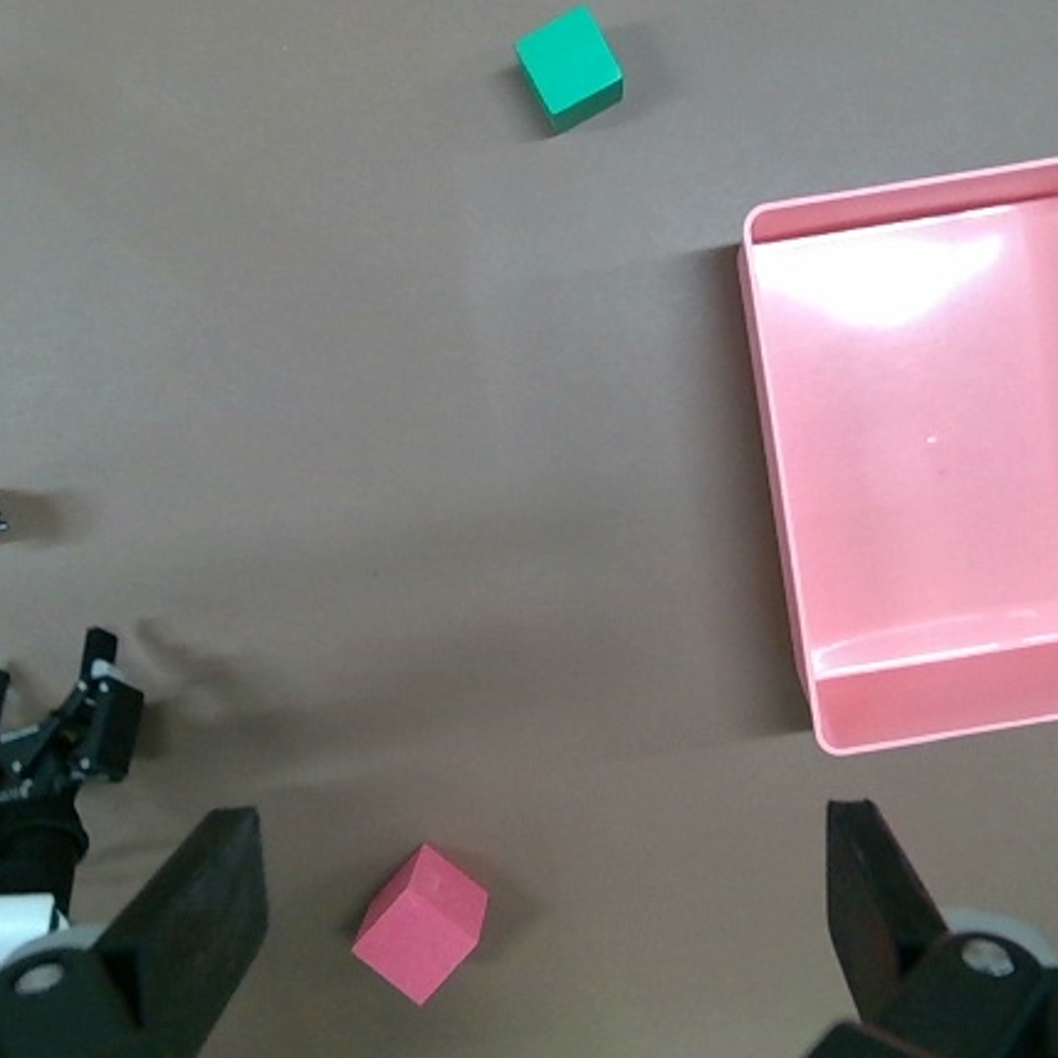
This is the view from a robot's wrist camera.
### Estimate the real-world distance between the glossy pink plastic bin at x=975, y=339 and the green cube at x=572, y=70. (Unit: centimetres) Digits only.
31.2

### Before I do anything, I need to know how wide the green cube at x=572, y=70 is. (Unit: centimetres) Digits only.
4.8

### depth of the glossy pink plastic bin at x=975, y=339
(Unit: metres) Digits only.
0.632

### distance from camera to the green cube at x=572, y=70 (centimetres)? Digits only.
56.6

